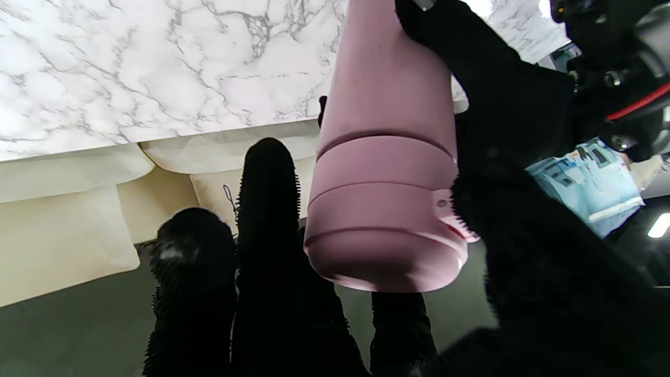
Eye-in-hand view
How much extra distance from the camera does the spot at 47,232 have compared with the spot at 201,15? [m]
approximately 0.176 m
What's the distance to the spot at 186,17 from the camera position? [m]
approximately 0.242 m
camera to the spot at 108,295 distance pls
[m]
approximately 0.440 m
need distance the spot at 186,17 to the spot at 76,27
[m]
approximately 0.080 m
